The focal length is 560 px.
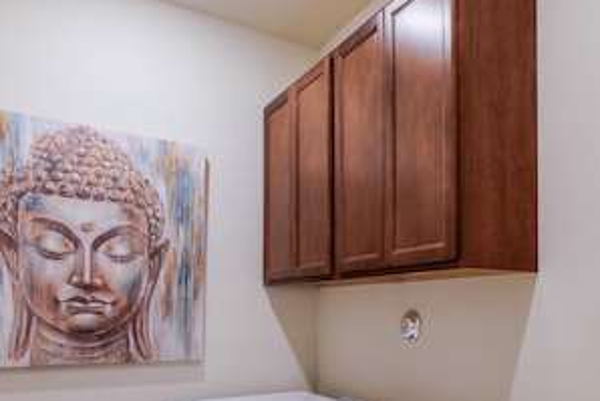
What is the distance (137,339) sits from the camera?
2.46 meters

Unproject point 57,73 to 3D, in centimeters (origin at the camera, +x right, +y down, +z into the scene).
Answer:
(-91, -48, 253)

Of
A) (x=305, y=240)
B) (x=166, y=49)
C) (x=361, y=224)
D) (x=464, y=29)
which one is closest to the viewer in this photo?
(x=464, y=29)

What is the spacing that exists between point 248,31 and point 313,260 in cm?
128

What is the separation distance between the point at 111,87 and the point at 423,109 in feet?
4.93

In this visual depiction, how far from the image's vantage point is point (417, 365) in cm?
204

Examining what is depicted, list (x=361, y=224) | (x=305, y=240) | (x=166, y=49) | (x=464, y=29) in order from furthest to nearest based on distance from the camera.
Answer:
(x=166, y=49), (x=305, y=240), (x=361, y=224), (x=464, y=29)

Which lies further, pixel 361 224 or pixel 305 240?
pixel 305 240

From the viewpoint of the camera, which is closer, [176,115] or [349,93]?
[349,93]

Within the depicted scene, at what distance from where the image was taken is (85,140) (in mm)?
2491

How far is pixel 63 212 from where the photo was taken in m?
2.42

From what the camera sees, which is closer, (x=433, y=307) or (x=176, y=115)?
(x=433, y=307)

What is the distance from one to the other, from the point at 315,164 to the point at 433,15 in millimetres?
817

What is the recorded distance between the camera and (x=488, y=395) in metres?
1.68

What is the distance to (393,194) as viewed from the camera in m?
1.73

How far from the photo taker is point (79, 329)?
238 cm

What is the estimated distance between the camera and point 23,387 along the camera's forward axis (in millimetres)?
2311

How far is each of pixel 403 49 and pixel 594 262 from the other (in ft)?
2.79

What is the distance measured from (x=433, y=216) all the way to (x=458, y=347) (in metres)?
0.59

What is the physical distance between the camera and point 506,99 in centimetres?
155

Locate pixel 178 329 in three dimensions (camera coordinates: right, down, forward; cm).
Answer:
(-49, 56, 253)

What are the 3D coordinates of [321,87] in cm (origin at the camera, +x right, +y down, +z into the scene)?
(10, -42, 226)

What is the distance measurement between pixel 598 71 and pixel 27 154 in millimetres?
2039
